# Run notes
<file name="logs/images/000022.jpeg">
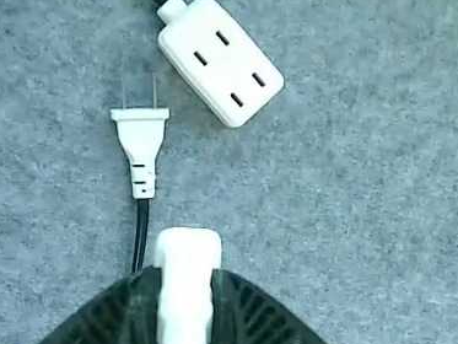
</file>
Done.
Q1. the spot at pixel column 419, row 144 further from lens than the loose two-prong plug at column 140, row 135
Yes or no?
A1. yes

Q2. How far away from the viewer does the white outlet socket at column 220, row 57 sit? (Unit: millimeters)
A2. around 223 mm

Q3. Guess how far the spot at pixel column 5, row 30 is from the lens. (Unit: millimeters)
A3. around 226 mm

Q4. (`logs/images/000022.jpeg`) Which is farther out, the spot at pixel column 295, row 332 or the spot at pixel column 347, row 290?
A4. the spot at pixel column 347, row 290

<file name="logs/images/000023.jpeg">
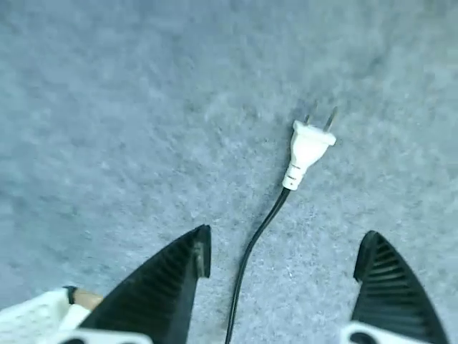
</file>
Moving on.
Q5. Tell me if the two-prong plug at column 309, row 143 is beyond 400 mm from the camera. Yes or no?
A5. no

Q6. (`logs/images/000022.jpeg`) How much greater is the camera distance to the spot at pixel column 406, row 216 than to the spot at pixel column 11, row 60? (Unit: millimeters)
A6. around 42 mm

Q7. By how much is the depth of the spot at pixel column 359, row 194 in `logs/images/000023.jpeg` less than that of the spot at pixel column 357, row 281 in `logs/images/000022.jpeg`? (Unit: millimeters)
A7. 67 mm

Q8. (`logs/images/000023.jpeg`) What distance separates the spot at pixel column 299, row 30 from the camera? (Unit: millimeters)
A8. around 168 mm

